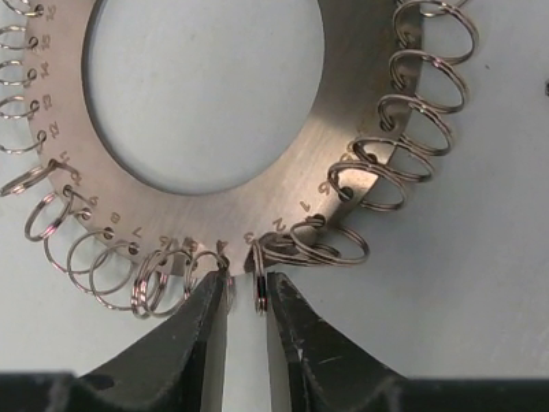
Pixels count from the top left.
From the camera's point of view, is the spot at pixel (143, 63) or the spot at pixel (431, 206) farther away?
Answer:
The spot at pixel (143, 63).
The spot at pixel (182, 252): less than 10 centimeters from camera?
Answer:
No.
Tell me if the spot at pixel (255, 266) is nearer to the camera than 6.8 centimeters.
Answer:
No.
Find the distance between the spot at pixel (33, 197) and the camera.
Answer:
20.0 centimeters.
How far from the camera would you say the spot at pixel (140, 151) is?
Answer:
18.3 centimeters.
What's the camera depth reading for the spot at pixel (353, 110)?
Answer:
15.6 centimeters.
